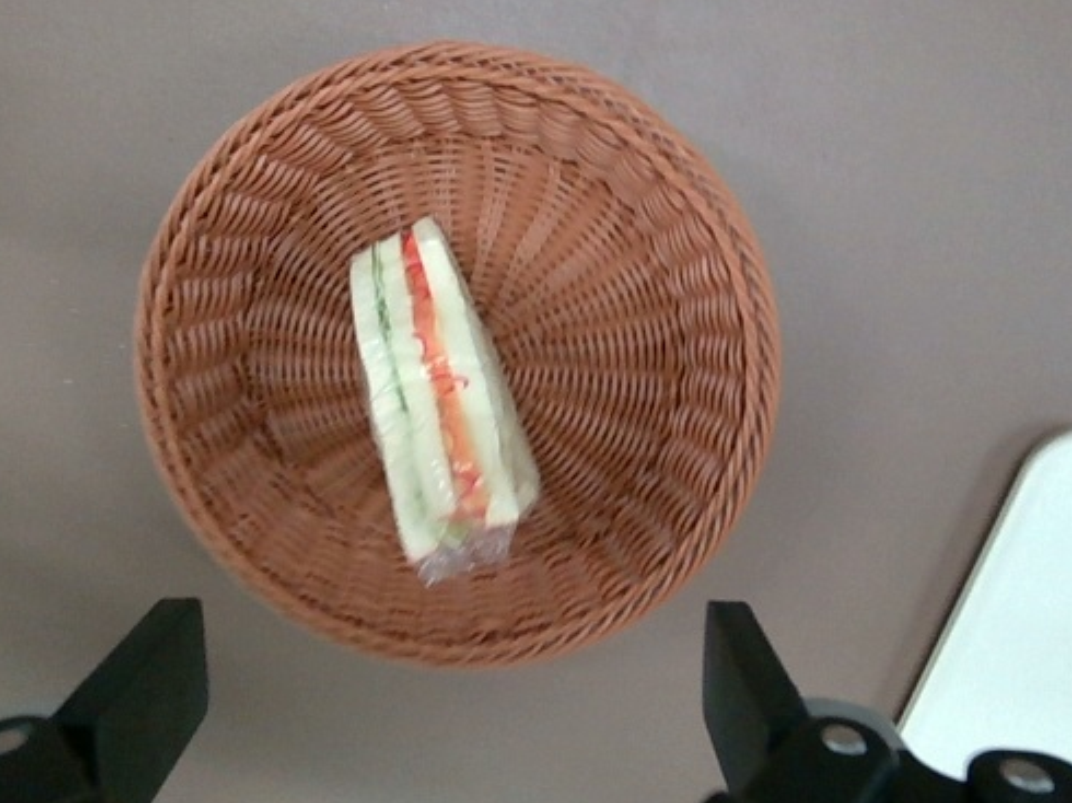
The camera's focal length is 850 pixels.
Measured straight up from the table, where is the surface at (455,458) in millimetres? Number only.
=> 113
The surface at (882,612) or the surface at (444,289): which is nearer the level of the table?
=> surface at (882,612)
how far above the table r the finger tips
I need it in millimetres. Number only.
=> 277
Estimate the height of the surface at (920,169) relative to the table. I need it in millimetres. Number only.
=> 0
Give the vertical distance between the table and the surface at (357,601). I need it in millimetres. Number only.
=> 40
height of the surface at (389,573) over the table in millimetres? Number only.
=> 24
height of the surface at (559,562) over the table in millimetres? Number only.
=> 23
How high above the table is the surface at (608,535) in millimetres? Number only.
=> 24
